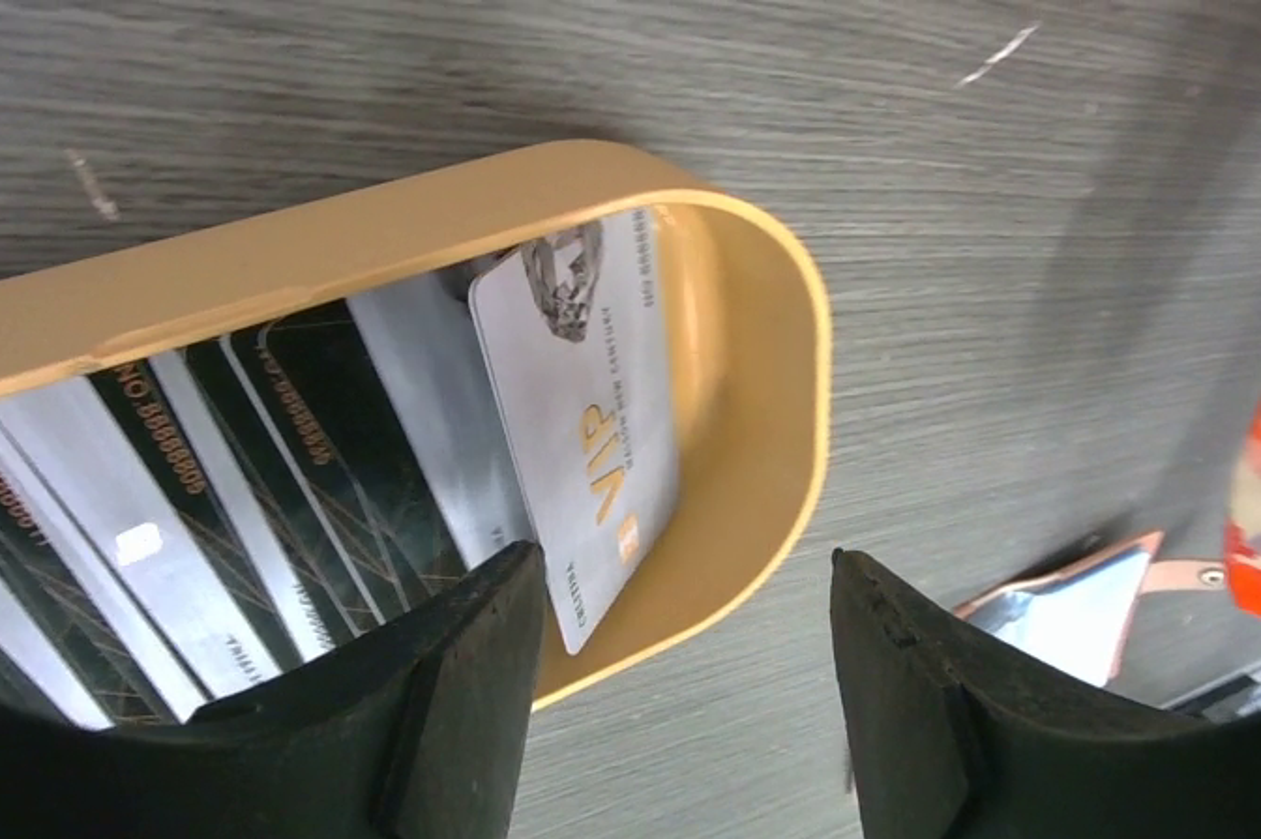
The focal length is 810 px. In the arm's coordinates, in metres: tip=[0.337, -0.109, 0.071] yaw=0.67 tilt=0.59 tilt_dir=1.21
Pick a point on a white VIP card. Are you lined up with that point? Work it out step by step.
White VIP card: pixel (568, 317)
Going straight down, the gripper lands at: (620, 477)
Offset right in the picture ≈ -0.009 m
Offset up in the picture ≈ 0.039 m
Picture right, in the arm's axes = (cos(yaw), sin(yaw)) = (cos(0.67), sin(0.67)) = (0.784, 0.621)
Picture up, in the arm's axes = (-sin(yaw), cos(yaw)) = (-0.621, 0.784)
Move = offset right × picture right + offset up × picture up = -0.009 × (0.784, 0.621) + 0.039 × (-0.621, 0.784) = (-0.031, 0.025) m
New position = tip + move = (0.337, -0.109) + (-0.031, 0.025) = (0.306, -0.084) m
Distance to move = √((-0.031)² + 0.025²) = 0.040 m
Lined up (within 0.02 m)? 0.040 ≥ 0.02, so no
